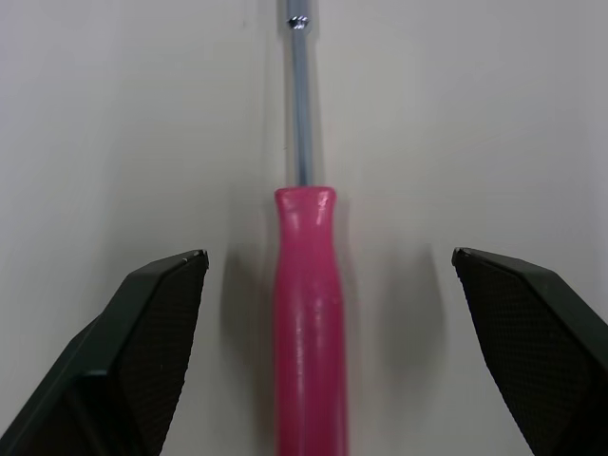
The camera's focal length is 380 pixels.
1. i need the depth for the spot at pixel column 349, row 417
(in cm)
11.2 cm
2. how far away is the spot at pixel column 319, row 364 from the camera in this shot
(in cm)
9.8 cm
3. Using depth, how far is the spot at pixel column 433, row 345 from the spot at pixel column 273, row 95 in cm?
9.5 cm
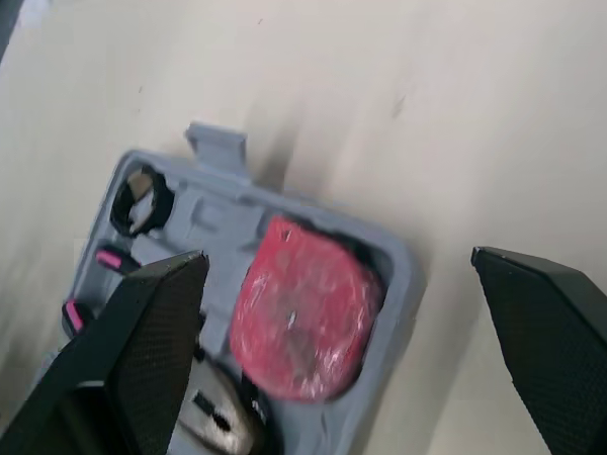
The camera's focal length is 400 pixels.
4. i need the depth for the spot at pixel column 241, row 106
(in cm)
21.3 cm
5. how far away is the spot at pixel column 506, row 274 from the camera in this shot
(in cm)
8.7 cm
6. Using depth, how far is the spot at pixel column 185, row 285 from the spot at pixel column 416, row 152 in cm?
10.0 cm
